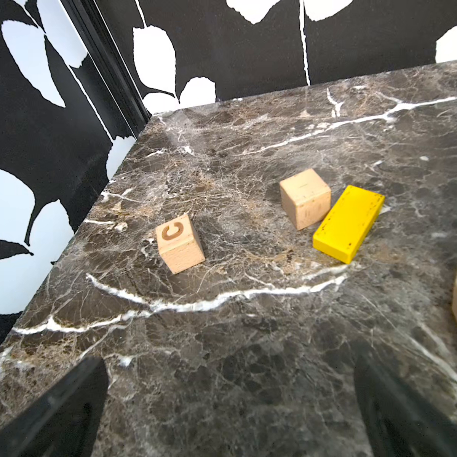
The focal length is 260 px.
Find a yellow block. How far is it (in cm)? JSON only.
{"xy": [345, 226], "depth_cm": 18.6}
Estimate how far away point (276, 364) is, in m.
0.156
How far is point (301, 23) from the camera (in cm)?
33.7
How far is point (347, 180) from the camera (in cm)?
23.3
